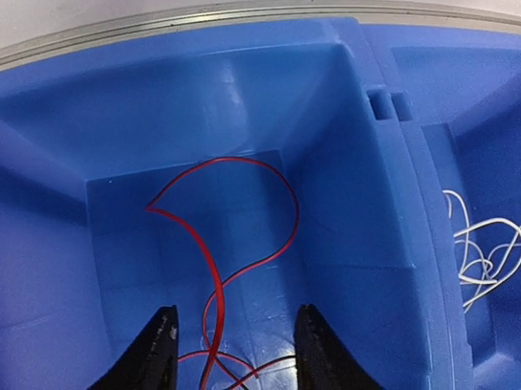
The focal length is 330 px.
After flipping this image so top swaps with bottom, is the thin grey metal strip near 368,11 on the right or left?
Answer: Right
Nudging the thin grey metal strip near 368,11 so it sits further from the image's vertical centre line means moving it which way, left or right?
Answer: Right
